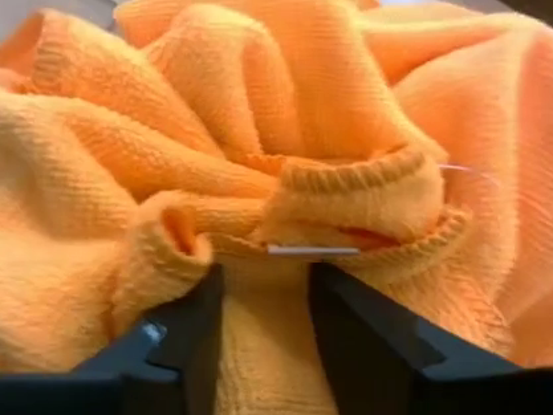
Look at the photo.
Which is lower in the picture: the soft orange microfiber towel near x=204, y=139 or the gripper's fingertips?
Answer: The gripper's fingertips.
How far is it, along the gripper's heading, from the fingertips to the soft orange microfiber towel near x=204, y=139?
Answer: 8 millimetres.
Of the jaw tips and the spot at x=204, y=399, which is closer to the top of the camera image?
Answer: The jaw tips.
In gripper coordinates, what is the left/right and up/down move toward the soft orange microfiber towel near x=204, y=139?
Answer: Left: 18 millimetres, then up: 35 millimetres.
